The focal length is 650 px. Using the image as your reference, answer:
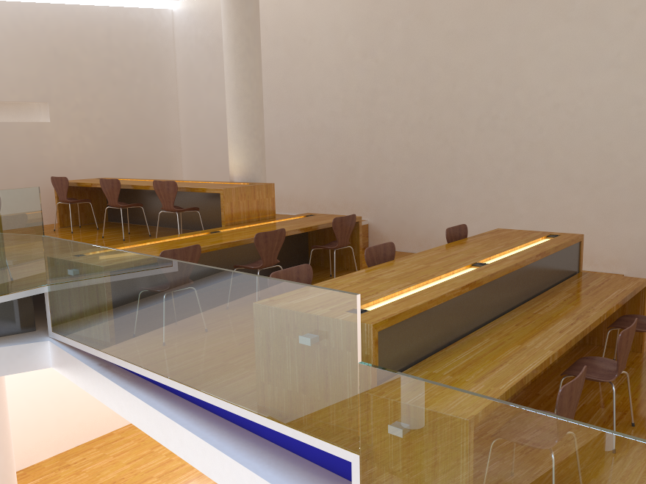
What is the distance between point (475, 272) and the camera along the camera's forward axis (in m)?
4.09

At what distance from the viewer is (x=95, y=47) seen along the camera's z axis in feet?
30.5

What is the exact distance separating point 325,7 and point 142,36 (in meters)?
3.11

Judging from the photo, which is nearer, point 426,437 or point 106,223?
point 426,437

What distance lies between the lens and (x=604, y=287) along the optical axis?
16.2ft

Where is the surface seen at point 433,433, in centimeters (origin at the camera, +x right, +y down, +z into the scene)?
(46, 80, 272)

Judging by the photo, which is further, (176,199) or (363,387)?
(176,199)

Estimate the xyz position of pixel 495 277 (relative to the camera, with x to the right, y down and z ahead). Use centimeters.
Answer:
(109, 23, 411)

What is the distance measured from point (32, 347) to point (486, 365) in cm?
350

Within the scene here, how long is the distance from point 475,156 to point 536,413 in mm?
5448

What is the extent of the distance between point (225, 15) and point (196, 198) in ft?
7.00

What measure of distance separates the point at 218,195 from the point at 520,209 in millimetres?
3440

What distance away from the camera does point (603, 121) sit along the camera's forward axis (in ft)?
21.6

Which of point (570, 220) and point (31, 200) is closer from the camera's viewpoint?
point (31, 200)

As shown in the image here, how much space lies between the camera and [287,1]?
8868 millimetres

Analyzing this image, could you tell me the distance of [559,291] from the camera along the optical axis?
4.85m

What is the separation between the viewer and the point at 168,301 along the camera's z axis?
13.0 feet

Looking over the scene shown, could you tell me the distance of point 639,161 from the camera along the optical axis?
6444mm

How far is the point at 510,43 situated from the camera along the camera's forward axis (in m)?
7.08

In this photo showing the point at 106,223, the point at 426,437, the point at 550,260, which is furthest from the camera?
the point at 106,223

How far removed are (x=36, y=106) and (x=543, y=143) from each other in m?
6.60

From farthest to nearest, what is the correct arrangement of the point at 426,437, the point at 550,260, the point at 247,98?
the point at 247,98, the point at 550,260, the point at 426,437

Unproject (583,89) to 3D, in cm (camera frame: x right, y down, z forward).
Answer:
(266, -156, 668)
